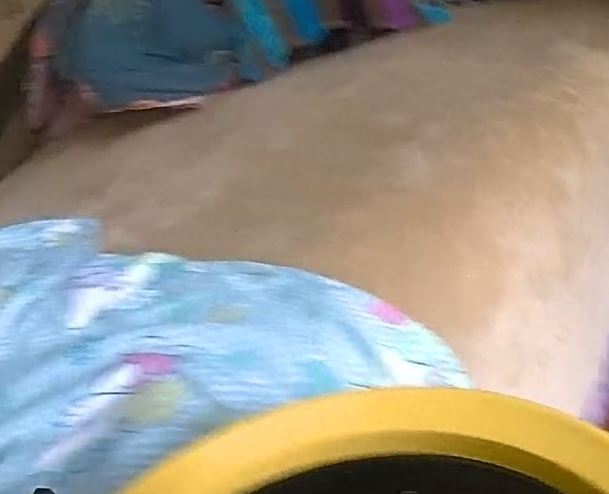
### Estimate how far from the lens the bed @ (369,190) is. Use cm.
47.6 cm

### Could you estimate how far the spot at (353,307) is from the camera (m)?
0.355 m

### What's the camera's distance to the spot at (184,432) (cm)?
27.1 cm

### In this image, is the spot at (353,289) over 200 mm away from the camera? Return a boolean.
True

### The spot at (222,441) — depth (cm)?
22.0 cm

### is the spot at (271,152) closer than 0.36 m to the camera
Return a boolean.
False

